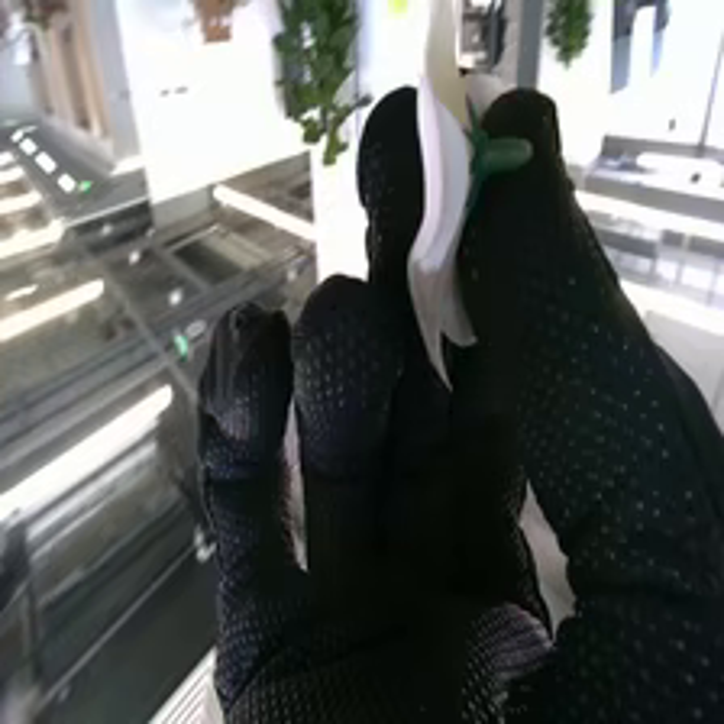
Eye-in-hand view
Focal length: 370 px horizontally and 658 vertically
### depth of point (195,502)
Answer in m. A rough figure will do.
about 2.7 m

